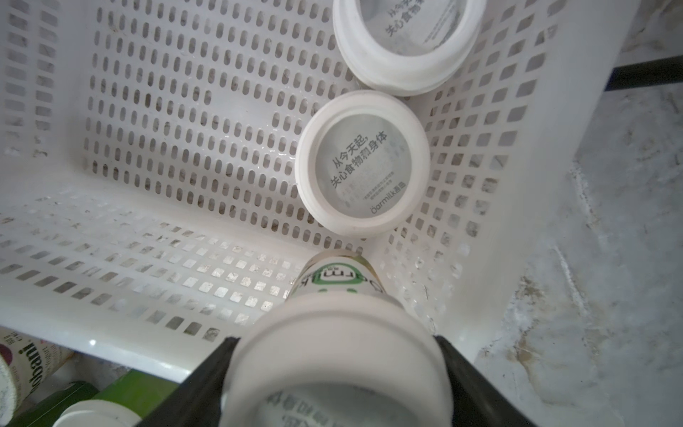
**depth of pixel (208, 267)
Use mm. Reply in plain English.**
The camera sees pixel (208, 267) at a depth of 169 millimetres.

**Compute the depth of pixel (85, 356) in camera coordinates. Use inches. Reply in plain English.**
Pixel (85, 356) appears at a camera distance of 9.7 inches.

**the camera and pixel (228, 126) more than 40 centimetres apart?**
Nope.

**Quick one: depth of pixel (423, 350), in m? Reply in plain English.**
The distance between the lens and pixel (423, 350) is 0.069 metres.

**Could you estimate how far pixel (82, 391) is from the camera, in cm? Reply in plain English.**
Pixel (82, 391) appears at a camera distance of 24.1 centimetres.

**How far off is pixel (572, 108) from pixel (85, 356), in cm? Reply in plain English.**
The real-world distance between pixel (85, 356) and pixel (572, 108) is approximately 41.6 centimetres.

